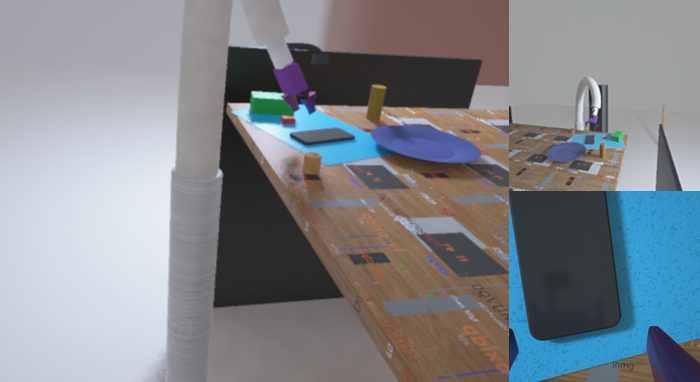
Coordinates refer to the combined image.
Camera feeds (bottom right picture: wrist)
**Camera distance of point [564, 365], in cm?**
Approximately 16.2 cm.

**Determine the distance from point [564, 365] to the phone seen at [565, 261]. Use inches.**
Approximately 3.3 in.

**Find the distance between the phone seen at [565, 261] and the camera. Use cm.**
Approximately 15.2 cm.

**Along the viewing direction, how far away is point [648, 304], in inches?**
Approximately 7.0 in.

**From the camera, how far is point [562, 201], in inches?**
Approximately 5.9 in.

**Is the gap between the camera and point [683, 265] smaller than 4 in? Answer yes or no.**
No.

